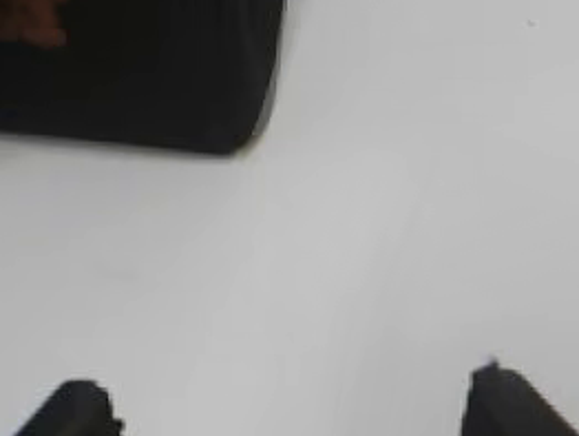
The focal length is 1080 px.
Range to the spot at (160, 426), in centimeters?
Estimated at 35.3 cm.
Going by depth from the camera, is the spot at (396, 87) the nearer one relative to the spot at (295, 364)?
No
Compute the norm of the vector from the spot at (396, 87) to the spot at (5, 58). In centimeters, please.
Roughly 15.4 cm.
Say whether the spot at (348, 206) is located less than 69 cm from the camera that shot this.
Yes
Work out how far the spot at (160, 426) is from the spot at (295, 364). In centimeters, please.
About 5.0 cm apart.
